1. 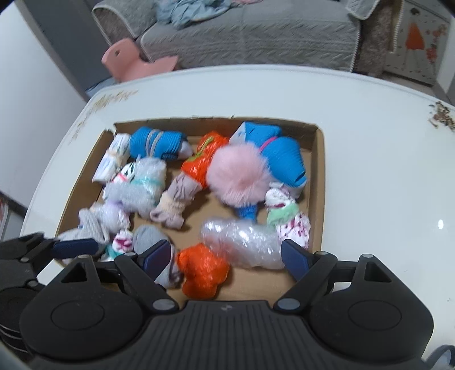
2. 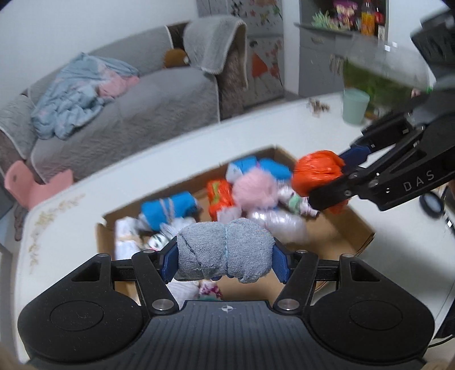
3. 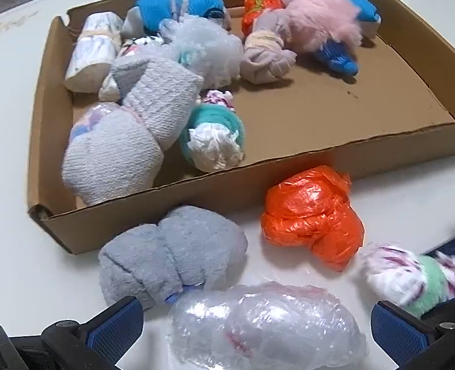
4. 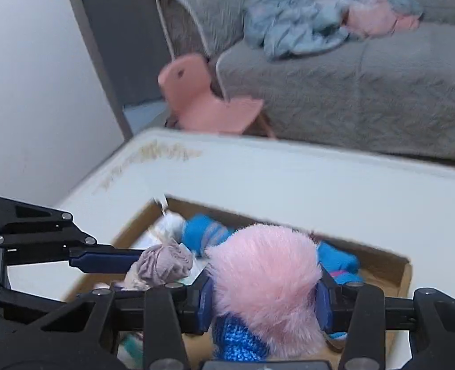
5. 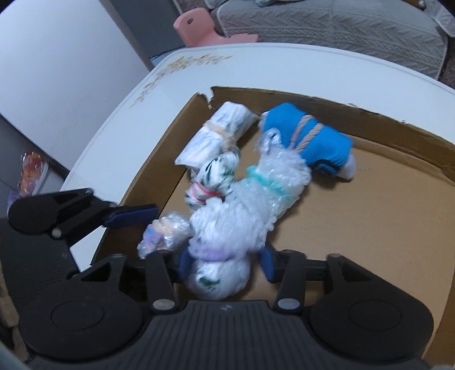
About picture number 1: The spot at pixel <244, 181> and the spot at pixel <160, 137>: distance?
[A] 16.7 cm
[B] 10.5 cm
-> B
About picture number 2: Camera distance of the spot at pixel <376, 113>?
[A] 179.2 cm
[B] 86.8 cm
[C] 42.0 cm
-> C
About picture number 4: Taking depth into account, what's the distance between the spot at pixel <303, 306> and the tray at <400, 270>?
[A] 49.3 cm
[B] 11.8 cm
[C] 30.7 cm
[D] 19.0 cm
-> D
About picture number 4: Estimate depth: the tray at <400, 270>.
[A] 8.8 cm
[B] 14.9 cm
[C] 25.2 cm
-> C
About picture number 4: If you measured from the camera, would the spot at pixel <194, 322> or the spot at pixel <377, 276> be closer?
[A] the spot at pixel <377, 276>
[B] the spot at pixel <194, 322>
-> B
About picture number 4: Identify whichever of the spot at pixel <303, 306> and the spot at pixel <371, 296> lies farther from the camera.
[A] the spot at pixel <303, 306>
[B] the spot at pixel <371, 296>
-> A
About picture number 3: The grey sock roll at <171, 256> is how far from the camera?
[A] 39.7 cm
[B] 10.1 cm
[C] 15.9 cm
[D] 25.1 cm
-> C
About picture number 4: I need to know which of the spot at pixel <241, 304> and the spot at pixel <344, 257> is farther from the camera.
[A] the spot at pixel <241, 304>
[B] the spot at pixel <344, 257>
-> B
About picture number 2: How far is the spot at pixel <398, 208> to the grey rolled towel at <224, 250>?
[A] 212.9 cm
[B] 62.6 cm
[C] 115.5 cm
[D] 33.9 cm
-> D
